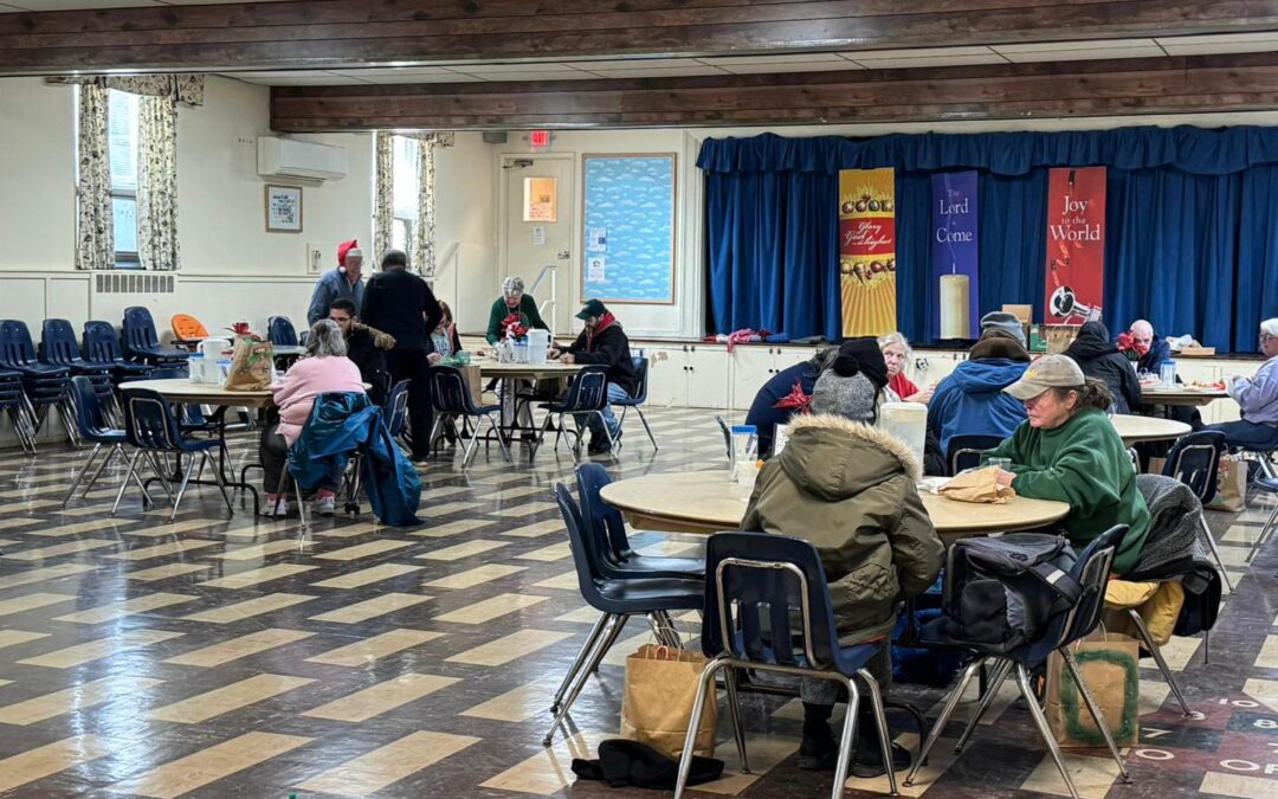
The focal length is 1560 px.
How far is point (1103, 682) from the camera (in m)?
4.469
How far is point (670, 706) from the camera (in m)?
4.145
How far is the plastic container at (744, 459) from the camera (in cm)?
496.9
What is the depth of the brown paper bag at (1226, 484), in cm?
939.8
